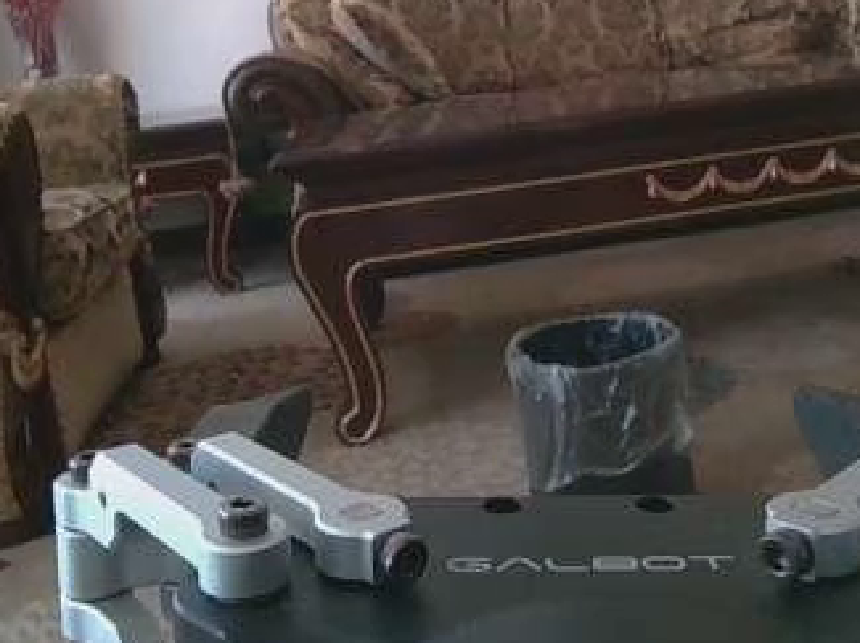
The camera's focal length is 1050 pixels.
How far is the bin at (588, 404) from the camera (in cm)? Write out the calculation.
Actual size ≈ 20.6 cm
Endpoints: (517, 410), (686, 398)
Size in pixels = √((686 − 517)² + (410 − 398)²) = 169 px
Depth = focal length × actual size ÷ size in pixels = 1050 × 20.6 ÷ 169 = 128.0 cm
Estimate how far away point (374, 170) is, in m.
1.701
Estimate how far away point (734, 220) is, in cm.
287.5
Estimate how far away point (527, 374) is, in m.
1.272
